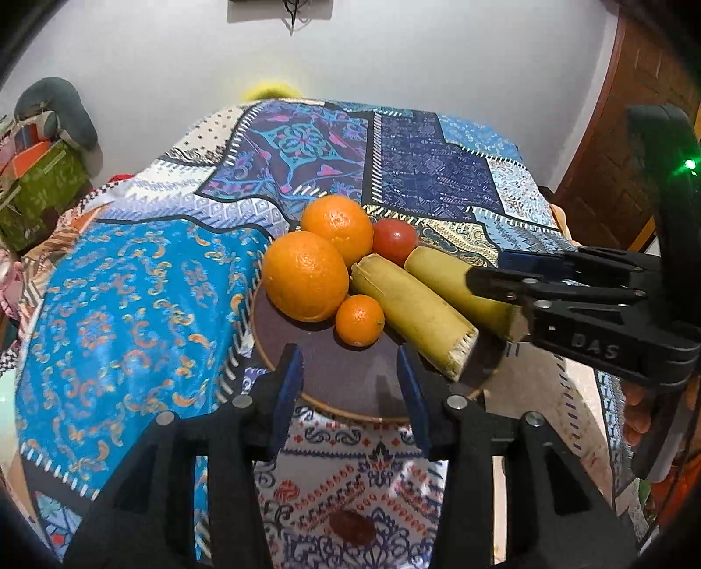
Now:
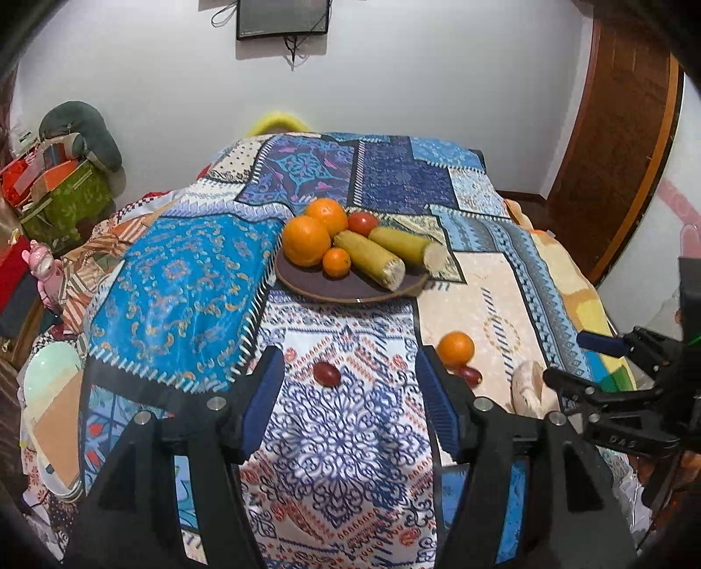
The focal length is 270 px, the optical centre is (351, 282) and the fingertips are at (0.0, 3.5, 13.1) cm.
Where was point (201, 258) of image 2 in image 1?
[131, 308]
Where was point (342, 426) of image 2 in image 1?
out of view
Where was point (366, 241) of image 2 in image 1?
[410, 281]
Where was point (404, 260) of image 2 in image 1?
[477, 325]
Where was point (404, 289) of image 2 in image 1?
[479, 385]
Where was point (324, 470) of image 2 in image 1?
out of view
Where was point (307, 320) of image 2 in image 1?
[313, 434]
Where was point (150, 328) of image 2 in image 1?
[74, 429]
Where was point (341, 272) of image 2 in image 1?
[368, 340]
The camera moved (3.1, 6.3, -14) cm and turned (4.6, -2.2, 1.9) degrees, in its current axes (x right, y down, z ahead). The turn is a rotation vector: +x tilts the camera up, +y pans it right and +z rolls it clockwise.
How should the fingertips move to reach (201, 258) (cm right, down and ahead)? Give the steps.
Match in image 1: (131, 308)
Lens distortion: too large to triangulate
Estimated depth ~ 28.2 cm
Right of the camera ~ -17.7 cm
Down from the camera ~ -2.8 cm
From the fingertips = (right, down, depth) - fingertips = (-17.7, -2.8, 28.2) - (0.0, 3.5, 13.1) = (-17.7, -6.3, 15.1) cm
Is that point where the fingertips would close? no
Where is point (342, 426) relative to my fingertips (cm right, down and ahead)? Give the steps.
Match in image 1: out of view, so can't triangulate
Estimated depth ~ 20.1 cm
Right of the camera ~ -0.8 cm
Down from the camera ~ 12.0 cm
From the fingertips = (right, down, depth) - fingertips = (-0.8, 12.0, 20.1) - (0.0, 3.5, 13.1) = (-0.8, 8.5, 7.0) cm
Is that point where the fingertips would close? no
